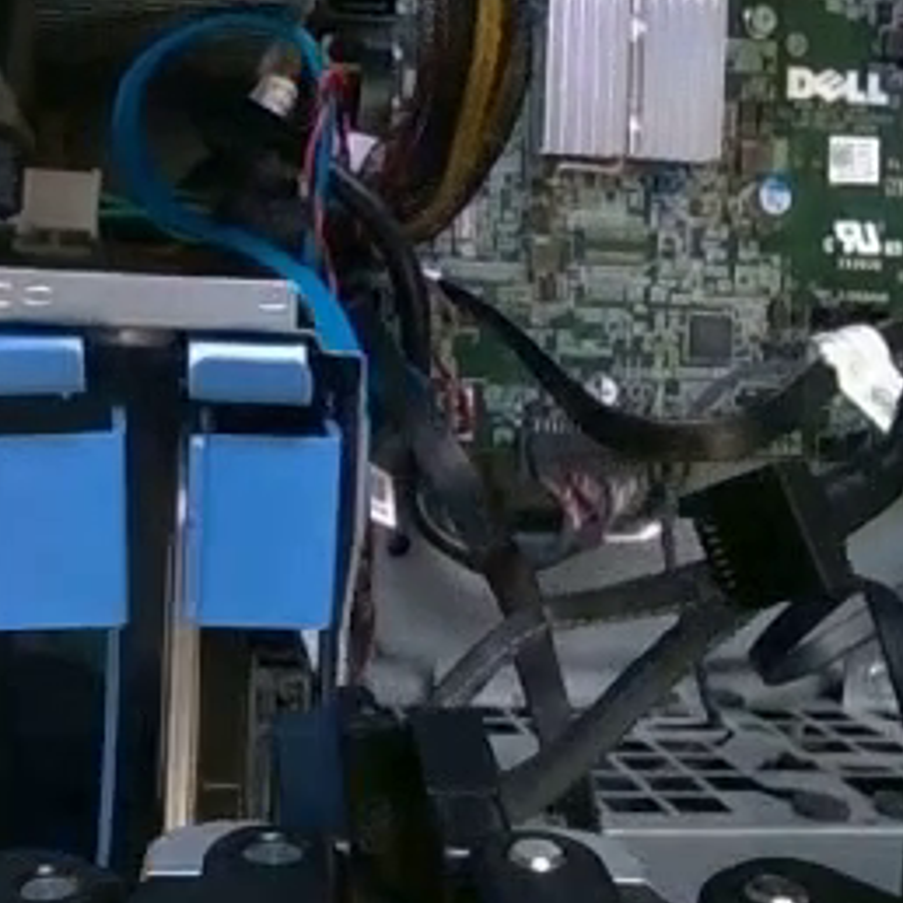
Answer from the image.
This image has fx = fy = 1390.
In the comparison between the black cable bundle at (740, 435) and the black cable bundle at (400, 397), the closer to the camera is the black cable bundle at (400, 397).
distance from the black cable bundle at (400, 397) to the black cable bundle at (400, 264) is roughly 30 mm
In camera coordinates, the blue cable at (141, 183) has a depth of 249 mm.
